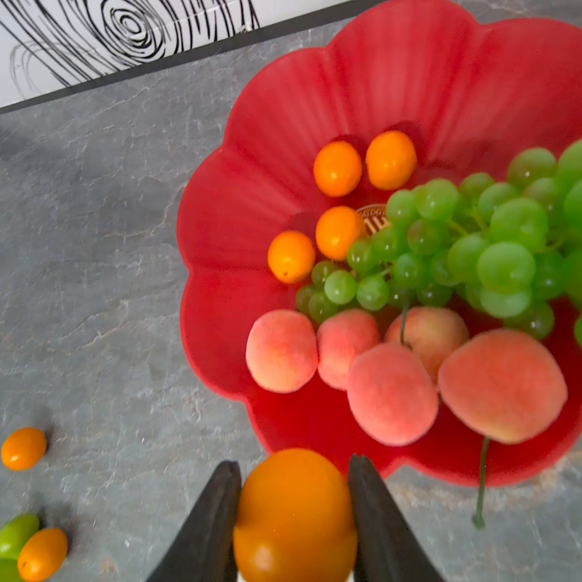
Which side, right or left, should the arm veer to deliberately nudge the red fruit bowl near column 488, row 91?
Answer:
Right
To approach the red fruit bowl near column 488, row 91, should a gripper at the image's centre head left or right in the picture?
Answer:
Right
